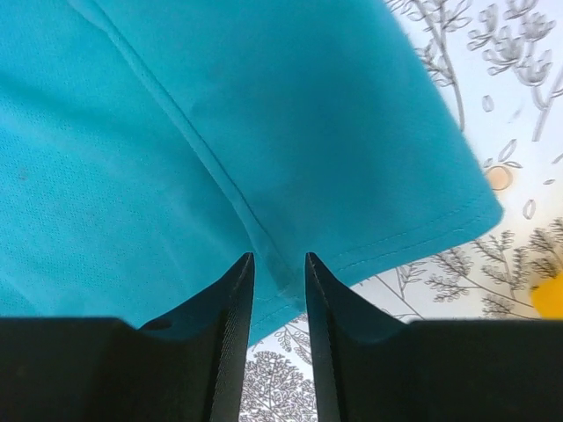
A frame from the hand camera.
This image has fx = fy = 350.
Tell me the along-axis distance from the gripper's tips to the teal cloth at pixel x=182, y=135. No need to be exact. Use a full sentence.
Along the tool axis, the teal cloth at pixel x=182, y=135 sits beyond the tool tip by 5 cm.
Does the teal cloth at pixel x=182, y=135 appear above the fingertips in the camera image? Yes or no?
Yes.
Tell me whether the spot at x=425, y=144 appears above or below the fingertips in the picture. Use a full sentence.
In the picture, the spot at x=425, y=144 is above the fingertips.
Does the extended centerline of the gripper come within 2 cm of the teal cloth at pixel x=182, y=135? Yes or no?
no
